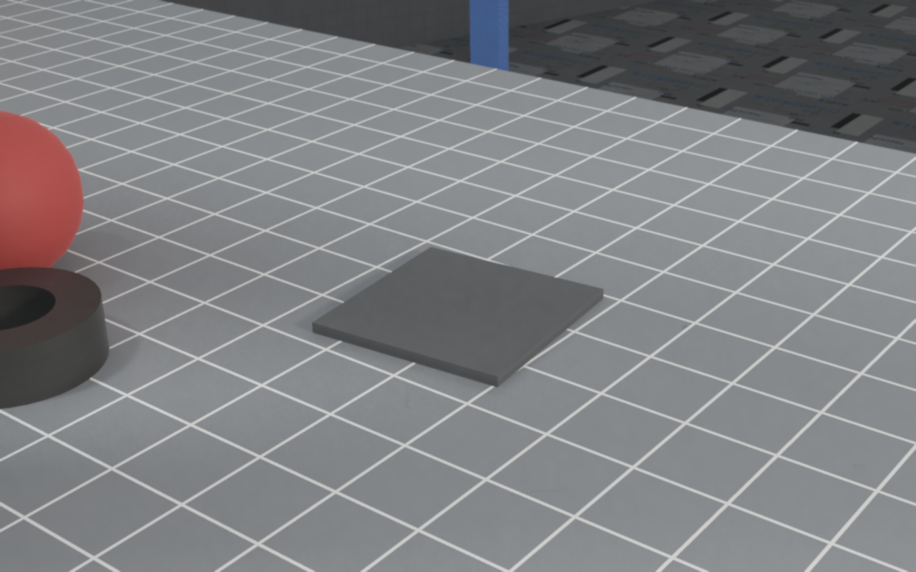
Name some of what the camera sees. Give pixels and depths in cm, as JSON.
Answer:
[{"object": "tile", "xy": [460, 314], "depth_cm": 43.7}]

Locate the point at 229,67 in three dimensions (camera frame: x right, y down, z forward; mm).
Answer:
(-122, -117, 715)

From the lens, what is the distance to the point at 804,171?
561mm

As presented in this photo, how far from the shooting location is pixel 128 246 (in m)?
0.50

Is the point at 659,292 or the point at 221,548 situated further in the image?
the point at 659,292

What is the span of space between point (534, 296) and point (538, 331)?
0.03 meters

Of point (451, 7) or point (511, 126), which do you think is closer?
point (511, 126)

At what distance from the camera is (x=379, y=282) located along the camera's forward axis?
0.46 m

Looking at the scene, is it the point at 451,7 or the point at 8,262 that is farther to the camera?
the point at 451,7

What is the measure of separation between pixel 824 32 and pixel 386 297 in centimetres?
323.7

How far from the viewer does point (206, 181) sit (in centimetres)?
56.1

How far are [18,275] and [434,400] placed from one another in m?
0.15

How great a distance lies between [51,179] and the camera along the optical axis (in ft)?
1.48

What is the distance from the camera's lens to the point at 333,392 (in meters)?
0.40

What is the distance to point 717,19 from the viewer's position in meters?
3.60

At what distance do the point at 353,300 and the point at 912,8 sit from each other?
3.55m

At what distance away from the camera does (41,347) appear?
393 mm

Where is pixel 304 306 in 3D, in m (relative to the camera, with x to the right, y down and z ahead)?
(-0.052, 0.007, 0.454)
